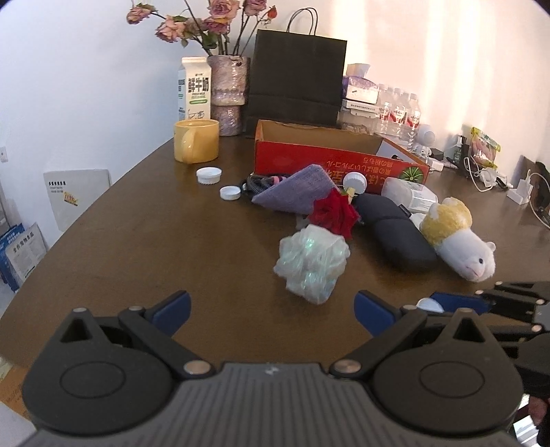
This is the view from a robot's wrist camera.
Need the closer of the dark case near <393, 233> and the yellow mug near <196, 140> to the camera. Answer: the dark case
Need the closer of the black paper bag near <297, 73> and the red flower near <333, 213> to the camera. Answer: the red flower
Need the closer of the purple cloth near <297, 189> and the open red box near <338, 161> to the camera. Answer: the purple cloth
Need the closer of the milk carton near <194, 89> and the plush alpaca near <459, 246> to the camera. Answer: the plush alpaca
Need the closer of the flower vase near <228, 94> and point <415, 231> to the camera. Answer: point <415, 231>
